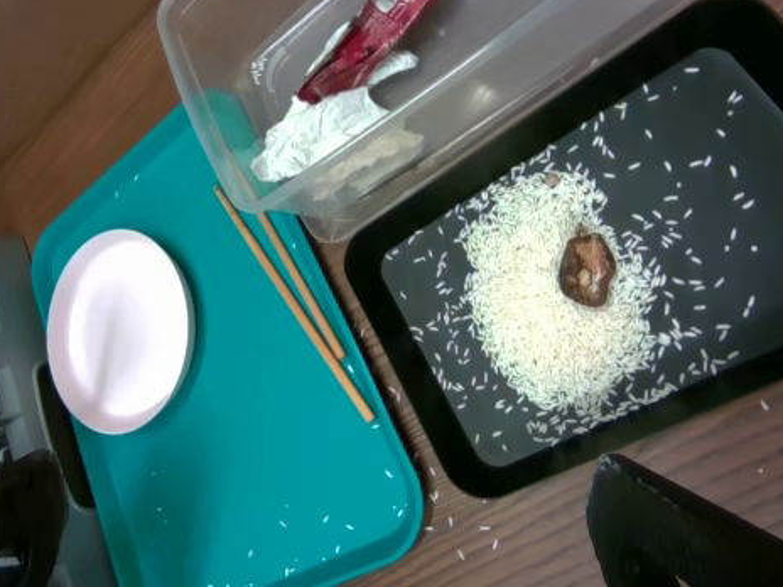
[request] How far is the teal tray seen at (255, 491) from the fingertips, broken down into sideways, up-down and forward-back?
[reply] Left: 2.2 inches / down: 10.3 inches / forward: 10.0 inches
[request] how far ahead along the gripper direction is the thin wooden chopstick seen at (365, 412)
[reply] 9.7 inches
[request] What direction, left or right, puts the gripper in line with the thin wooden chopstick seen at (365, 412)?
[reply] Right
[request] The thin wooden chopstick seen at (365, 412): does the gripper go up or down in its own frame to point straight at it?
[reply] Down
